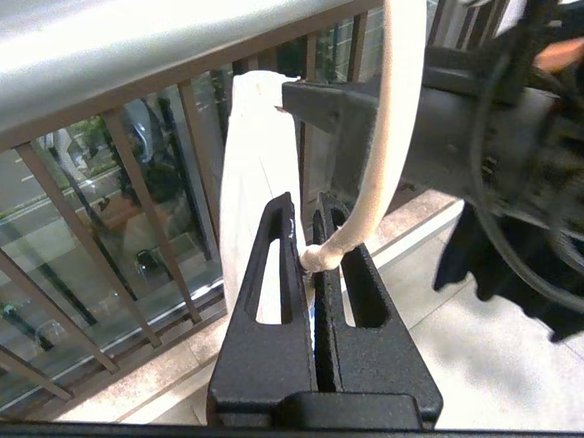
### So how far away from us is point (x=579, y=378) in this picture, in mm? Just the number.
1264

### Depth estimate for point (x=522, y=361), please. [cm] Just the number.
130.1

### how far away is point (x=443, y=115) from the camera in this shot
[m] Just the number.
0.194

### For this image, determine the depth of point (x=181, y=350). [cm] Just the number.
110.2

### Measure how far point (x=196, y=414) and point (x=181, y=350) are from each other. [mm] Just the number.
262

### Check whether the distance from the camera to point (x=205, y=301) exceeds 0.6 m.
Yes

